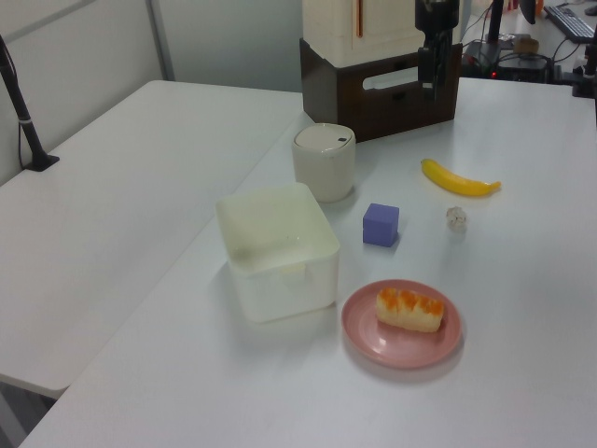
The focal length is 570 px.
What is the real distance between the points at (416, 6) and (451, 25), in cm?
6.9
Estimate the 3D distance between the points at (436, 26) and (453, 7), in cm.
4.0
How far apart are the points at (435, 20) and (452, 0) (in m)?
0.05
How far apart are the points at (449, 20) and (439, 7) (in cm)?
3.0
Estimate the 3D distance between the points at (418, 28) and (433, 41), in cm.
3.6
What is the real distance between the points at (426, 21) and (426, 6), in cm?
2.4
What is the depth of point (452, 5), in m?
0.95
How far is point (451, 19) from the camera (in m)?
0.97
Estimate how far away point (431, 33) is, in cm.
97.7
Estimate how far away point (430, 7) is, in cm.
96.9
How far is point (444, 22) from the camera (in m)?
0.96
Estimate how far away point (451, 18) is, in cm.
96.4
